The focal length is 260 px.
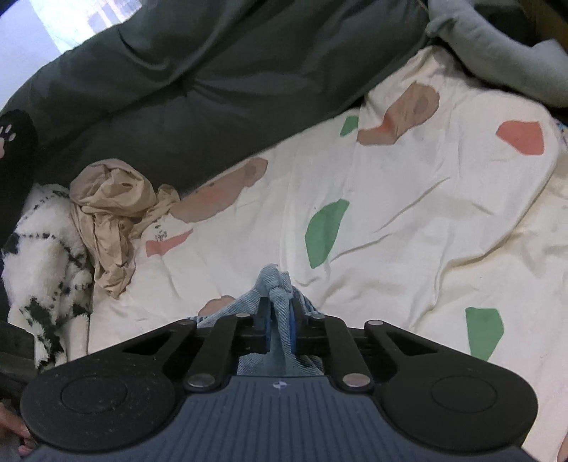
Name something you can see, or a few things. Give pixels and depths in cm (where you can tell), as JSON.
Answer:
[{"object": "blue denim garment", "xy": [275, 288]}, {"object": "bed sheet", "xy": [408, 199], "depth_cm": 27.0}, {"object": "dark green duvet", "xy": [199, 82], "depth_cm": 38.5}, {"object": "tan garment", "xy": [110, 213], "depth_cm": 41.1}]

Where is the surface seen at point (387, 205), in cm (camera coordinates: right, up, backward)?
(12.1, 3.8, -27.9)

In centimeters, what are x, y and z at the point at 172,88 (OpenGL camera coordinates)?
(-19.6, 27.5, -39.4)

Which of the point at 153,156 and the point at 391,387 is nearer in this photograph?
the point at 391,387

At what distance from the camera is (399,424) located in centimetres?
3.8

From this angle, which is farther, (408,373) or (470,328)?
(470,328)

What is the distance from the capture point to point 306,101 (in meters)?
0.415

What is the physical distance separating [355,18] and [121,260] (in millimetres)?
560

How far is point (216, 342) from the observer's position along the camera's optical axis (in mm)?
75

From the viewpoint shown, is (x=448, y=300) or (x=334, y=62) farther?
(x=334, y=62)

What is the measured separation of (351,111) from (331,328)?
0.436 metres

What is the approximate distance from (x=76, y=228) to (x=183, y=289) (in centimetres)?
28.2

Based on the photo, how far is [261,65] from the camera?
368 mm

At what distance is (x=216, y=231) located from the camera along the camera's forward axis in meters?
0.387

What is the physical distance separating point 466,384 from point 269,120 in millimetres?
466

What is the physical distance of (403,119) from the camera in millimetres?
330

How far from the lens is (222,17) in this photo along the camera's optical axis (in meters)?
0.310

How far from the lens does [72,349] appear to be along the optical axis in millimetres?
304
